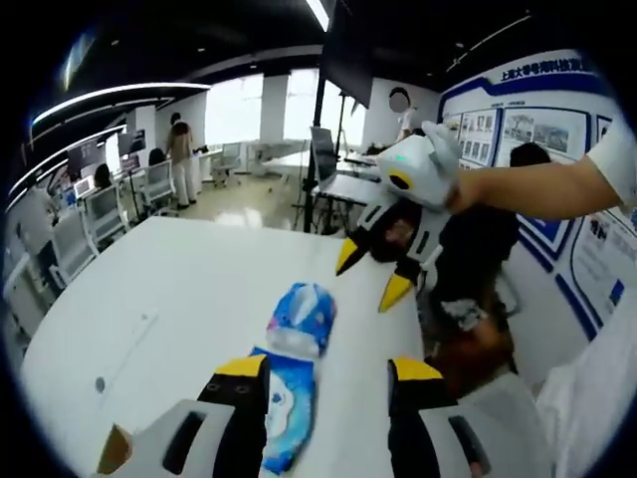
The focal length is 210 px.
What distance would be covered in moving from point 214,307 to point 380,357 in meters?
0.357

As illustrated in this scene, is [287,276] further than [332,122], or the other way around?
[332,122]

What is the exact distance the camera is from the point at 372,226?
243mm

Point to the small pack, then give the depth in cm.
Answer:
(301, 319), 34.6 cm

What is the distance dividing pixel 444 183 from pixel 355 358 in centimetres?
31.0

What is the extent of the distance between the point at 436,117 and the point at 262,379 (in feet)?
16.176

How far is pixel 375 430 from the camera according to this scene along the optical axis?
0.233m

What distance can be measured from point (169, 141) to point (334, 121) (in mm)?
3025

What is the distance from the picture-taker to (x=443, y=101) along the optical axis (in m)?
2.774

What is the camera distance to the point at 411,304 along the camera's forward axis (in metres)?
0.466

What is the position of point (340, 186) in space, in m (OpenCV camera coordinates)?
(0.048, -0.312, 0.848)

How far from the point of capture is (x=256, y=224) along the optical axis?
2.325 m

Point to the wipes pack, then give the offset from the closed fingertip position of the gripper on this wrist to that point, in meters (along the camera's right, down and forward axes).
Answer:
(284, 418), offset (-0.057, 0.159, 0.092)

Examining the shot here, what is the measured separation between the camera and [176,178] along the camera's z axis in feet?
7.271

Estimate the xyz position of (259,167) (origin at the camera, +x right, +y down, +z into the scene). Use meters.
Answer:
(-1.528, -2.023, 4.076)

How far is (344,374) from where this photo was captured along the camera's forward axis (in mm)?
316

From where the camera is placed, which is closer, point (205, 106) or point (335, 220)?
point (335, 220)

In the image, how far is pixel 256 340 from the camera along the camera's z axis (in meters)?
0.355

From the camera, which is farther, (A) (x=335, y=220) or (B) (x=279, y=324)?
(A) (x=335, y=220)
